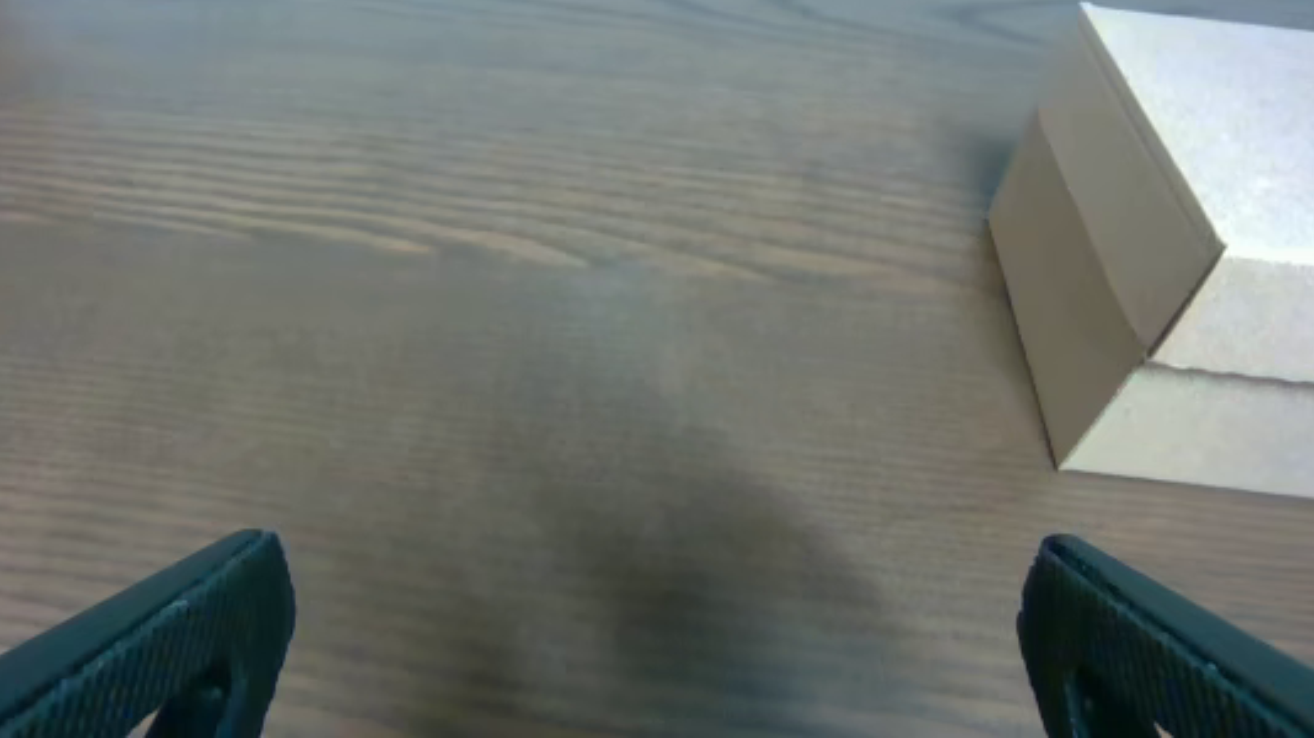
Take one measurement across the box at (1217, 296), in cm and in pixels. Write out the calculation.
True span ≈ 15.8 cm
Edges: (1197, 480), (1248, 25)
Apparent span = √((1248 − 1197)² + (480 − 25)²) = 458 px
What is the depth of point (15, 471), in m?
0.24
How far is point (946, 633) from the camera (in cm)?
22.7
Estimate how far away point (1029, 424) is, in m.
0.28
